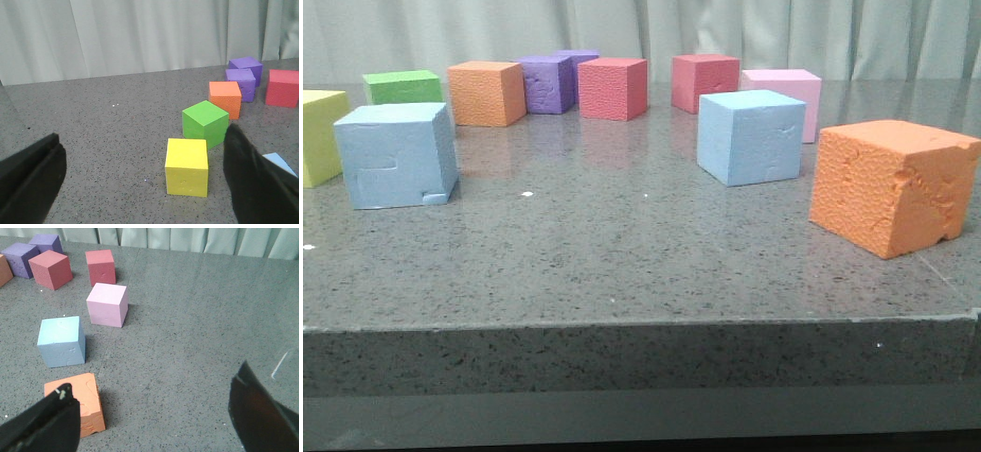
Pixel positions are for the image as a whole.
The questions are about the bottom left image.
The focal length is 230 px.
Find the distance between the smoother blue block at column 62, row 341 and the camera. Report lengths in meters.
0.354 meters.
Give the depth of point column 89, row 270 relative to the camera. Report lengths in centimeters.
52.1 centimeters.
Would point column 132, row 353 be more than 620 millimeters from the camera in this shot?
No.
